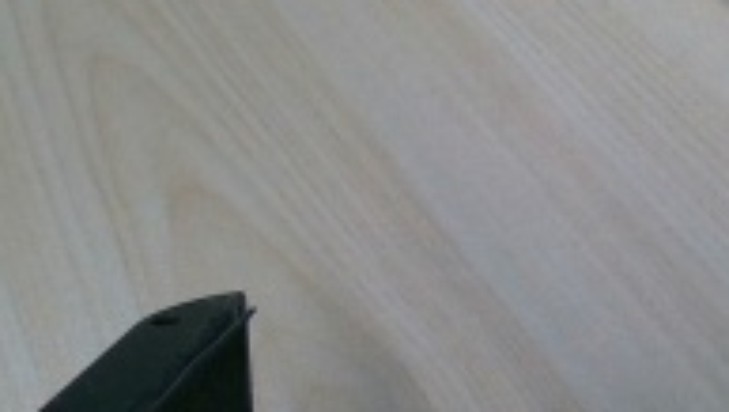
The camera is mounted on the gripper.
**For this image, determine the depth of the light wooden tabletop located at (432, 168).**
157 millimeters

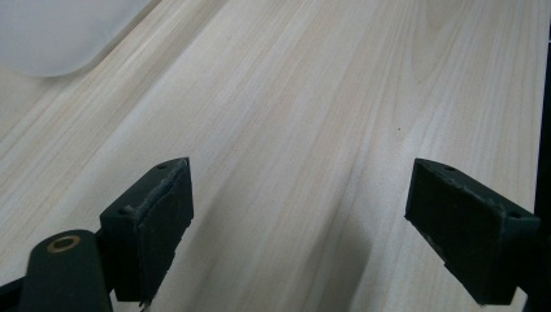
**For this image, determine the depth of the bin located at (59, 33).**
141 millimeters

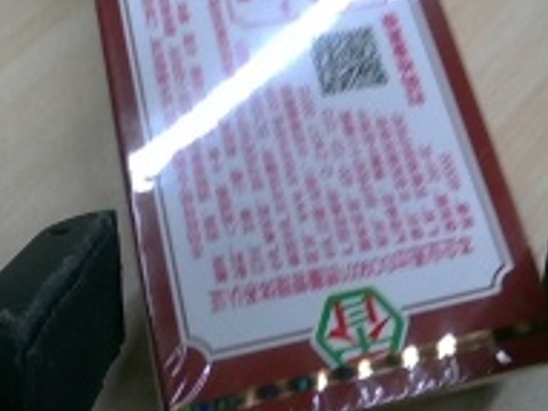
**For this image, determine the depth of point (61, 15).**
134 millimeters

